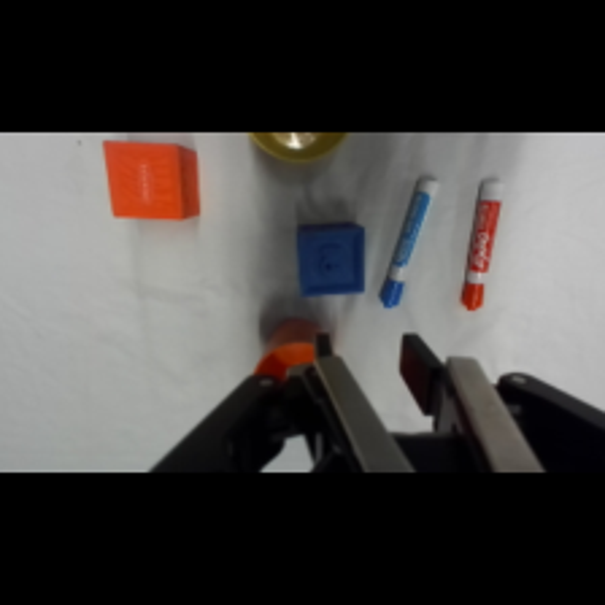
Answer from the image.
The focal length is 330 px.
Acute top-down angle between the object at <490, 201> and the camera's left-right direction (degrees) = 88
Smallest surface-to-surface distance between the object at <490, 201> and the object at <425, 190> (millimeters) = 43
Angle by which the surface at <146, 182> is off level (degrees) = 2
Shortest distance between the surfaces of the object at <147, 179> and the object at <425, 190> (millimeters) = 189
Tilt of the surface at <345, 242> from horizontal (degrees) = 4
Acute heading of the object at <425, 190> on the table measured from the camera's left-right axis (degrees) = 77
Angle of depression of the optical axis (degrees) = 73
